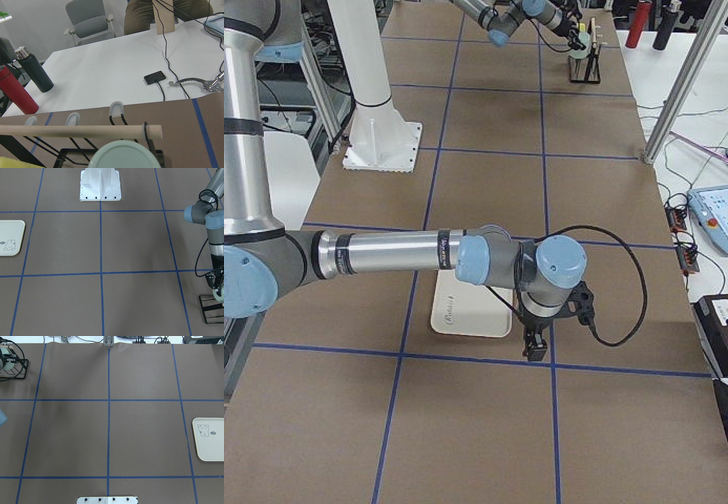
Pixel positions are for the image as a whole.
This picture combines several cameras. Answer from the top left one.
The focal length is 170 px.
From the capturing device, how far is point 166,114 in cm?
38.8

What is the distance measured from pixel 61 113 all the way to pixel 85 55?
1.850 feet

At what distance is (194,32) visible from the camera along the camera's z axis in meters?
0.836

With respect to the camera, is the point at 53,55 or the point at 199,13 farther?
the point at 53,55

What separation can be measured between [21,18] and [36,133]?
262.5 cm

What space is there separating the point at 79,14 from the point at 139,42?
1.304 m

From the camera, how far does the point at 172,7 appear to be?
0.838m

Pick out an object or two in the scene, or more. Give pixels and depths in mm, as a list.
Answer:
- dark bottle (34, 71): 747 mm
- red bottle (13, 92): 628 mm

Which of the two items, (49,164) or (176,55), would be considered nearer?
(49,164)

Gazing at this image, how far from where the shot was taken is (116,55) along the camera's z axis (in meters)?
0.889

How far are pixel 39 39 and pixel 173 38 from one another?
7.301 feet

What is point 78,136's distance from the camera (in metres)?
0.201

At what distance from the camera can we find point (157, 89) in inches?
23.95

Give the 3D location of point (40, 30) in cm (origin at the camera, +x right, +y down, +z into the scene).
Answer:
(-104.7, -77.7, 241.5)

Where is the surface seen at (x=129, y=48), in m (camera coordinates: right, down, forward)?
(0.093, -0.191, 0.905)

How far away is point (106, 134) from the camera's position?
185 millimetres

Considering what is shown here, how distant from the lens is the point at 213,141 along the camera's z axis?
1.019 ft

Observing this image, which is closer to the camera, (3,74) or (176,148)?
(176,148)
